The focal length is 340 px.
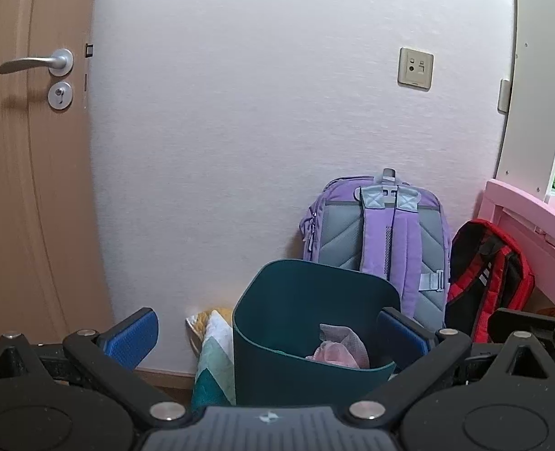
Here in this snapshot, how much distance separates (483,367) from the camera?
8.3 centimetres

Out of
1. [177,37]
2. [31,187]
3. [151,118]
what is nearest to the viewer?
[31,187]

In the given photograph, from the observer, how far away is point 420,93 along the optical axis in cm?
69.4

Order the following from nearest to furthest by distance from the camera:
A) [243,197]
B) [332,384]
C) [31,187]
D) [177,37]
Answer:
[332,384], [31,187], [177,37], [243,197]

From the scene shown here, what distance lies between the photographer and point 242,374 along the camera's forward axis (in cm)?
41.8

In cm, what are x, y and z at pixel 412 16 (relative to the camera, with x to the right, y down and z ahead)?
(30.7, -47.1, 62.0)

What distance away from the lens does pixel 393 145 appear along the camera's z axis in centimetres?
74.4

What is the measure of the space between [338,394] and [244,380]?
127mm

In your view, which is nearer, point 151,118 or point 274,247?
point 151,118

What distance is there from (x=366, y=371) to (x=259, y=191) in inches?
20.01

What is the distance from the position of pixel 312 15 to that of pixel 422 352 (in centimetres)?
71.3

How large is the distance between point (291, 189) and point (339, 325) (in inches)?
13.03

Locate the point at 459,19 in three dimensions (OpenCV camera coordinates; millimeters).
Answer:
(436, -489, 618)

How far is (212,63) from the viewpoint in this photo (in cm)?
65.3

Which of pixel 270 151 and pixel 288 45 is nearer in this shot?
pixel 288 45

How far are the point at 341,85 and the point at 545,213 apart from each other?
517 mm

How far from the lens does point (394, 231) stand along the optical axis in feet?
2.251

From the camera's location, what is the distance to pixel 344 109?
2.320ft

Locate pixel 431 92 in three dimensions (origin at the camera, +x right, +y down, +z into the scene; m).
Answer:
(0.361, -0.309, 0.694)

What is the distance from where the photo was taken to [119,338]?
0.340ft

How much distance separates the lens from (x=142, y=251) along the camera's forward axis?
32.20 inches

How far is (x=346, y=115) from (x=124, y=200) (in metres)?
0.552
